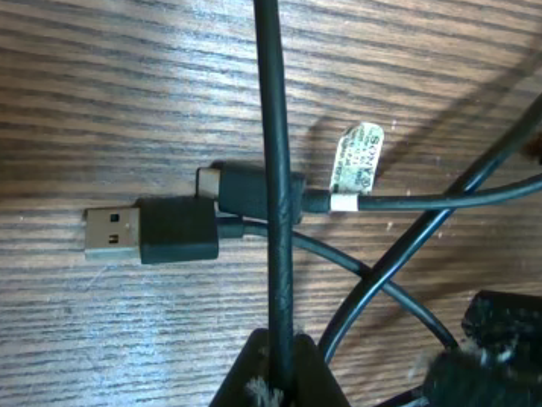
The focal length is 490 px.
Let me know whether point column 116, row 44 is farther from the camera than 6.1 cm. Yes.
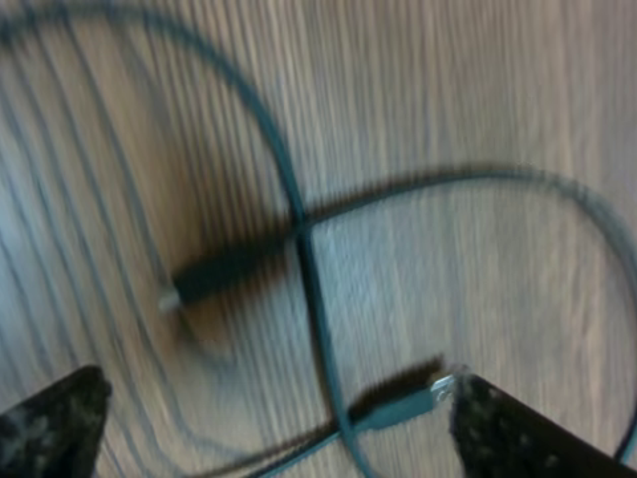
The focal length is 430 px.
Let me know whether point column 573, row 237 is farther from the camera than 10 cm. Yes.
